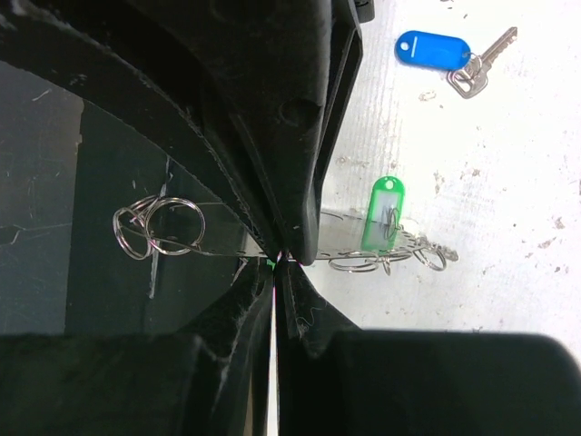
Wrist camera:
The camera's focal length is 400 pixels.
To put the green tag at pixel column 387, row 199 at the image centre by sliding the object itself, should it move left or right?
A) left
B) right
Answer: A
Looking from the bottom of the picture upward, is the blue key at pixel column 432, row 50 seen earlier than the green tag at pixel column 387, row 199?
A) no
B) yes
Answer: A
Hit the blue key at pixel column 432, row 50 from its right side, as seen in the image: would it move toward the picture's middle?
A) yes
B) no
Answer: A
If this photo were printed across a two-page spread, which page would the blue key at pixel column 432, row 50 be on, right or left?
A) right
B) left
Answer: A
